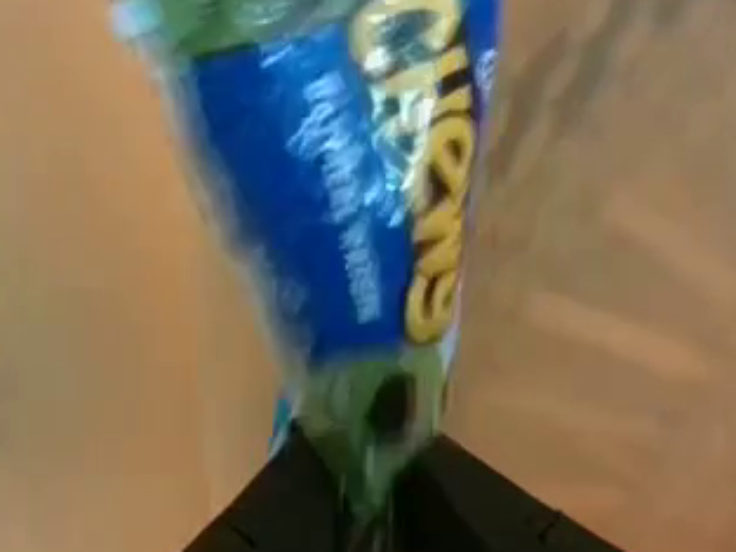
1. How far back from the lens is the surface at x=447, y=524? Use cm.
about 7.8cm
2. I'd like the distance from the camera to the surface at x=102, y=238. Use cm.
about 12.9cm
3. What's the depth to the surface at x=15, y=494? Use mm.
about 141mm
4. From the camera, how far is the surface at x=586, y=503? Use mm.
about 139mm
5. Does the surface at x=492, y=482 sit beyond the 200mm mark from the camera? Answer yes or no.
no
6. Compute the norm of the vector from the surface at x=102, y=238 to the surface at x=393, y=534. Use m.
about 0.073m
